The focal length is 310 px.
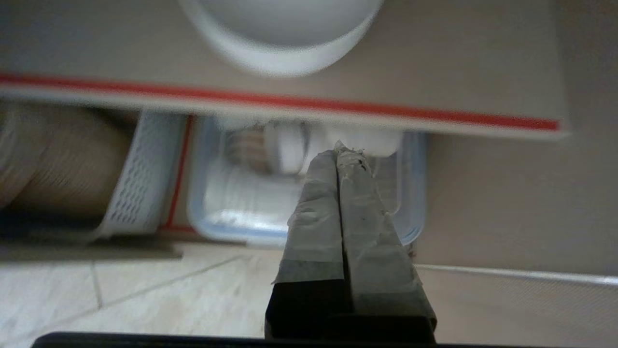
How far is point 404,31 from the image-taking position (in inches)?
9.54

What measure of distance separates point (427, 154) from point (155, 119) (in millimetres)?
416

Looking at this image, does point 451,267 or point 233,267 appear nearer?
point 451,267

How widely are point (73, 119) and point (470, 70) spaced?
0.42 metres

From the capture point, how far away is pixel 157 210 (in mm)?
554

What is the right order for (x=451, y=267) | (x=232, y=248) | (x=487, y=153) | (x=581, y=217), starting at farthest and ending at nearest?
(x=232, y=248) > (x=451, y=267) > (x=487, y=153) > (x=581, y=217)

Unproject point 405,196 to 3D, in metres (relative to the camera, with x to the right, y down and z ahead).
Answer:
(0.126, 0.028, 0.410)

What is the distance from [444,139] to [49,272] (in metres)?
0.79

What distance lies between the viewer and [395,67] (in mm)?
233

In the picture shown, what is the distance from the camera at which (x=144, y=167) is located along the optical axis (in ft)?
1.54

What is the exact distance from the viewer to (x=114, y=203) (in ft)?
1.31

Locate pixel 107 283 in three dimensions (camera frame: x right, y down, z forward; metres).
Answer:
(-0.414, 0.222, 0.630)

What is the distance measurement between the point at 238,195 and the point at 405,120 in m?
0.24

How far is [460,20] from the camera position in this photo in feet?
0.81

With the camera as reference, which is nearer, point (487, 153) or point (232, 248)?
point (487, 153)

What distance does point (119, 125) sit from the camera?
1.468ft

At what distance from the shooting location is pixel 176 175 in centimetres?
61.5

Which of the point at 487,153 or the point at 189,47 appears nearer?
the point at 189,47

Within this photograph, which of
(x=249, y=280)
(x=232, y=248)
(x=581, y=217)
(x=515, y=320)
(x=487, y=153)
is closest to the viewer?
(x=581, y=217)

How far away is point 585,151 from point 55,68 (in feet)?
1.21

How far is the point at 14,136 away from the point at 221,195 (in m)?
0.20

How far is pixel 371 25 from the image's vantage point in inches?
9.54

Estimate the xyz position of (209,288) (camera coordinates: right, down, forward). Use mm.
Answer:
(-209, 236, 642)
